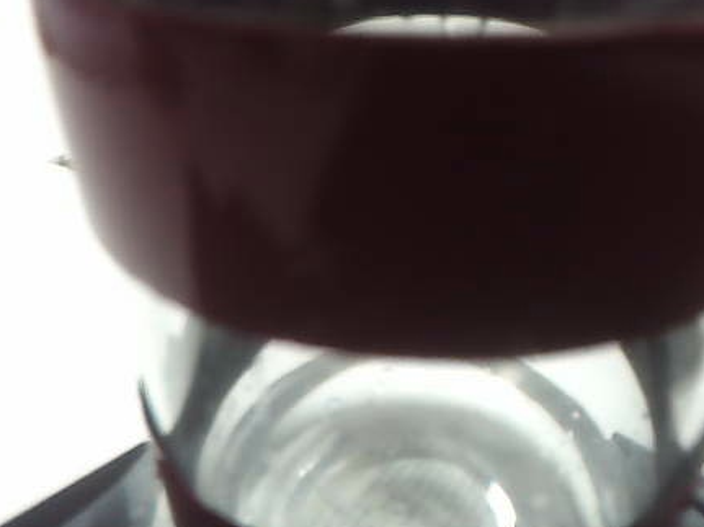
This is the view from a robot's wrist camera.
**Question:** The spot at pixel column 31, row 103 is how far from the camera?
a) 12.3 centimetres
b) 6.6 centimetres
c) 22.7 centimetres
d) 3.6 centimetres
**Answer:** c

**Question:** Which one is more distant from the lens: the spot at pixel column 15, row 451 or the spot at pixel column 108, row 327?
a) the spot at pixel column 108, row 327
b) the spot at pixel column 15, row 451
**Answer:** a

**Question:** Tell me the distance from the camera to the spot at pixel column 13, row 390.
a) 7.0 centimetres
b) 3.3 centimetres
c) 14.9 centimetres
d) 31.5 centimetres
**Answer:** c

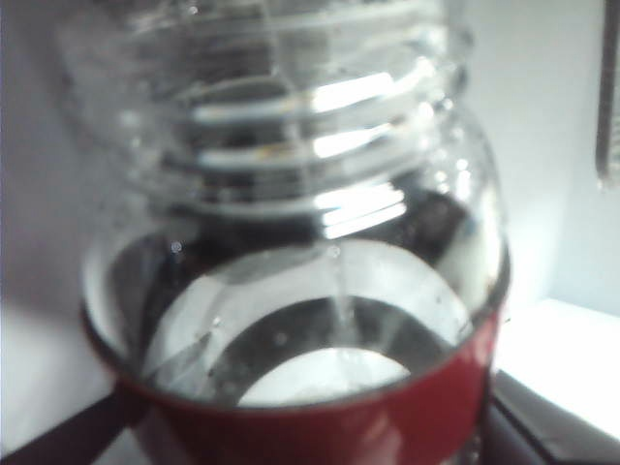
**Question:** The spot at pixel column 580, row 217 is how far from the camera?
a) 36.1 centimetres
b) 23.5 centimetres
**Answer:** b

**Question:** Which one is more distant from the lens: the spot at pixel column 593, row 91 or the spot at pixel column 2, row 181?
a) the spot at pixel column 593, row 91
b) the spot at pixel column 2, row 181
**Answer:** a

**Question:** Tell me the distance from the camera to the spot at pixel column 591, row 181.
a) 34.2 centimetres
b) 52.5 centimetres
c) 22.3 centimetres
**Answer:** c

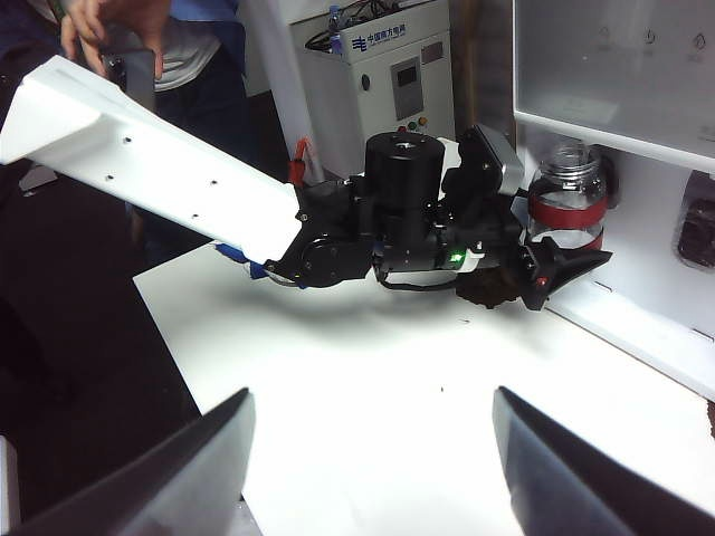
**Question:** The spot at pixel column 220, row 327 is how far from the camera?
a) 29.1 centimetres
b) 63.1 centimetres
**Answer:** b

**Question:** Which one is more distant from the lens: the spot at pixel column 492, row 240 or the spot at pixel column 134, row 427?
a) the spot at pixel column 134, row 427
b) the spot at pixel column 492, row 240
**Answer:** a

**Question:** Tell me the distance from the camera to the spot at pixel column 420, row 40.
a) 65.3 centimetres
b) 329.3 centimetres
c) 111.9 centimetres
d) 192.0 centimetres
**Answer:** d

